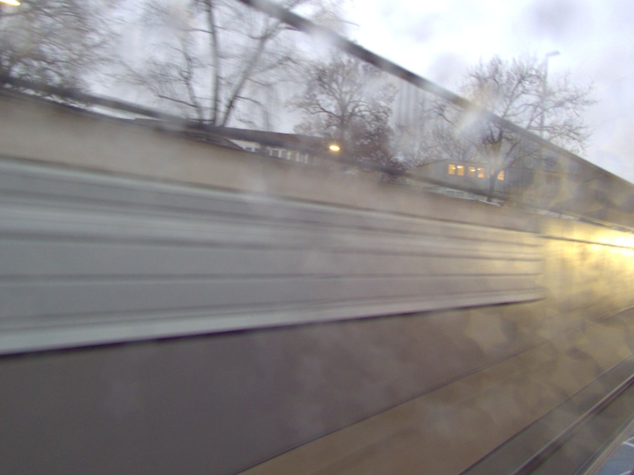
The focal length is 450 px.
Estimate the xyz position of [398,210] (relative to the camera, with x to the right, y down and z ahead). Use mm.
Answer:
(3865, -1278, 22144)

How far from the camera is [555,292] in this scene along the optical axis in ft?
20.0

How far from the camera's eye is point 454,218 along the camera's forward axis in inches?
912

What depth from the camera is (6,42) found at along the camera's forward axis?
5.47 feet

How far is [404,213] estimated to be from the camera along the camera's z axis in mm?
22259

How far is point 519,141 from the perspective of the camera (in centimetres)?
3926

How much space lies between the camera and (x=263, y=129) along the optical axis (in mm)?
28573

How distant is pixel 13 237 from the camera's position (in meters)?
1.76

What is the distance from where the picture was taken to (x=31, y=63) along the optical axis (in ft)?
6.29

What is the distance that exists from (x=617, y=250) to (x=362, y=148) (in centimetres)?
4309

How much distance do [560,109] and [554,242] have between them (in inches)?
1508

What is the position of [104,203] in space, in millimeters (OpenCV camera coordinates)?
(-995, -154, 2031)

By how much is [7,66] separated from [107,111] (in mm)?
9398

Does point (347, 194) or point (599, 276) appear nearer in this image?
point (599, 276)

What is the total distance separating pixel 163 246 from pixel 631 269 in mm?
9033

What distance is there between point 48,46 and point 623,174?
980 centimetres

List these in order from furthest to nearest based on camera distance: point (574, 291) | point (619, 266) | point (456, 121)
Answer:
point (456, 121) → point (619, 266) → point (574, 291)

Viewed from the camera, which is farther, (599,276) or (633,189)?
(633,189)

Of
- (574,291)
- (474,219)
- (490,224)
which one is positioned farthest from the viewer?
(490,224)

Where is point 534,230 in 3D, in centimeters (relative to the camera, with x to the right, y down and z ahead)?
(1295, -44, 2852)

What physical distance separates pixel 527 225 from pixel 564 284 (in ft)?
76.7

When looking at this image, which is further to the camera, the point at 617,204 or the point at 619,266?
the point at 617,204

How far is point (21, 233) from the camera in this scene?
1781mm
